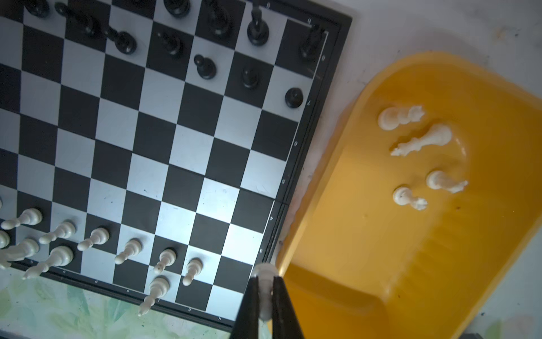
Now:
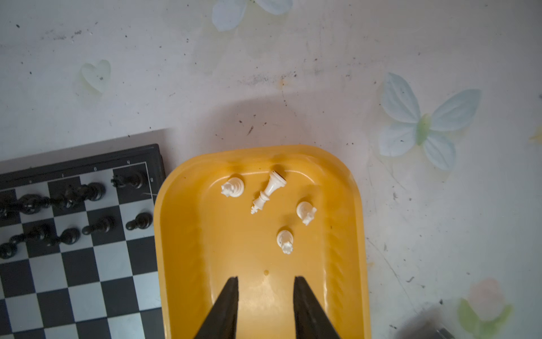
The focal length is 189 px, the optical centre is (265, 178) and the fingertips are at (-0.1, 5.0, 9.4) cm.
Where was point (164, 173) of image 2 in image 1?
[338, 57]
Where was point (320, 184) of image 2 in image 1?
[467, 165]
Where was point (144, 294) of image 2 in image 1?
[251, 174]
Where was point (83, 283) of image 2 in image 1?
[194, 128]
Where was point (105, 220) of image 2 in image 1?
[252, 74]
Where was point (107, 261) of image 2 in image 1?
[231, 119]
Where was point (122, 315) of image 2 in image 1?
[221, 183]
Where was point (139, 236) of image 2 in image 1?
[278, 112]
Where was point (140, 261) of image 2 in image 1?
[266, 139]
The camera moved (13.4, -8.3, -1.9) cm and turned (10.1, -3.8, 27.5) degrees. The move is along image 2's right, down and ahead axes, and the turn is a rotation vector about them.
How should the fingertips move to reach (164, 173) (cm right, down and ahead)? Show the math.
Same point in image 1: (338, 57)
Lens distortion: small
Without the rotation = (338, 57) rotated by (-10.1, 3.8, -27.5) degrees = (292, 77)
Shift in x = 292 − 164 = 128 px
Pixels from centre = 292 − 265 = 27 px
Depth = (focal length × move right − pixels from centre × move ahead) ÷ shift = (189 × 13.4 − 27 × (-1.9)) ÷ 128 = (2532.6 − (-51.3)) ÷ 128 = 2583.9 ÷ 128 = 20.2 cm
Right of the camera = (x − centre x) × depth ÷ focal length = (164 − 265) × 20.2 ÷ 189 = -10.8 cm
Down from the camera = (y − centre y) × depth ÷ focal length = (173 − 178) × 20.2 ÷ 189 = -0.5 cm
Offset = (right, down, depth) − fingertips = (-10.8, -0.5, 20.2) − (-0.1, 5.0, 9.4) = (-10.7, -5.5, 10.8) cm
Between the fingers? no
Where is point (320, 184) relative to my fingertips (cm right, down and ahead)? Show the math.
Same point in image 1: (467, 165)
Lens distortion: small
Without the rotation = (467, 165) rotated by (-10.1, 3.8, -27.5) degrees = (463, 99)
Shift in x = 463 − 320 = 143 px
Pixels from centre = 463 − 265 = 198 px
Depth = (focal length × move right − pixels from centre × move ahead) ÷ shift = (189 × 13.4 − 198 × (-1.9)) ÷ 143 = (2532.6 − (-376.2)) ÷ 143 = 2908.8 ÷ 143 = 20.3 cm
Right of the camera = (x − centre x) × depth ÷ focal length = (320 − 265) × 20.3 ÷ 189 = 5.9 cm
Down from the camera = (y − centre y) × depth ÷ focal length = (184 − 178) × 20.3 ÷ 189 = 0.6 cm
Offset = (right, down, depth) − fingertips = (5.9, 0.6, 20.3) − (-0.1, 5.0, 9.4) = (6.0, -4.4, 10.9) cm
Between the fingers? no
